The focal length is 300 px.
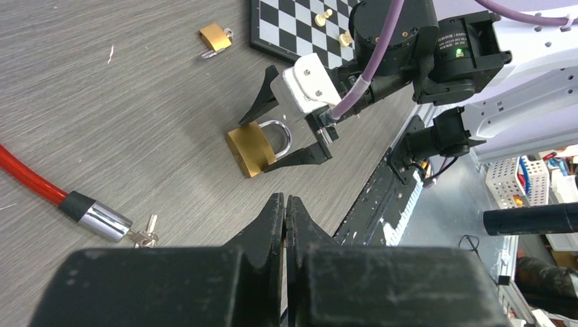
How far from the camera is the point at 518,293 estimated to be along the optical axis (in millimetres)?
756

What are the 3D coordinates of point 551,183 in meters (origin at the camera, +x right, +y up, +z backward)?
(0.969, -0.072, -1.077)

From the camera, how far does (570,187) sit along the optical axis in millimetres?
1223

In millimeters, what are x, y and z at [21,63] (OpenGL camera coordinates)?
(-256, 96, -279)

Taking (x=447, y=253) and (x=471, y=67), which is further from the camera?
(x=471, y=67)

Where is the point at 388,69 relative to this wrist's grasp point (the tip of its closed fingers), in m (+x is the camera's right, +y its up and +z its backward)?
(0.100, 0.111, -0.138)

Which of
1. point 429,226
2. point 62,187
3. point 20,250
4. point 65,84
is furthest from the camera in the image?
point 429,226

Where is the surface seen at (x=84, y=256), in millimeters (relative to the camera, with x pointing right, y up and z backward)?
(-24, -11, -34)

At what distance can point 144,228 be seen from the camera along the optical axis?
0.310 metres

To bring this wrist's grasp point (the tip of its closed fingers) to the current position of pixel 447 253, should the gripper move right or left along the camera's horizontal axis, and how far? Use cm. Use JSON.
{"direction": "right", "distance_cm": 2.2}

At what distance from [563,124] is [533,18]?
63.9cm

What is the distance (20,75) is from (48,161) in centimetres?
8.7

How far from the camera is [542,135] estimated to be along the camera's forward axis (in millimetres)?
778

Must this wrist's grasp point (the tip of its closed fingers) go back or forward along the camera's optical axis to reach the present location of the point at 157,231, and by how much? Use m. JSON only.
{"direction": "forward", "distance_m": 0.168}

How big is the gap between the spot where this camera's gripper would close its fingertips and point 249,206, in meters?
0.249

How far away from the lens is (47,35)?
0.297 metres

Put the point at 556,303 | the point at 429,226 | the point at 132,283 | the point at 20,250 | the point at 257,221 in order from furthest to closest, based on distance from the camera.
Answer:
the point at 556,303, the point at 429,226, the point at 20,250, the point at 257,221, the point at 132,283

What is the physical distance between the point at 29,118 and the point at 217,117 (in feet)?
0.625

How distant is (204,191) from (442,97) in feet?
0.954

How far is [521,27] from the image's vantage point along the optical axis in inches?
11.42

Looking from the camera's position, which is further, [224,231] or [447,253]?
[224,231]

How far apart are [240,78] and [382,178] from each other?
0.332 metres

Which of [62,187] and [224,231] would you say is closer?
[62,187]

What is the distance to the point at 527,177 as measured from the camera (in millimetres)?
982

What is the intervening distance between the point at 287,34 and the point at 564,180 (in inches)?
55.22

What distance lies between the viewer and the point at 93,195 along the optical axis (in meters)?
0.289

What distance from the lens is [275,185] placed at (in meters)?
0.424
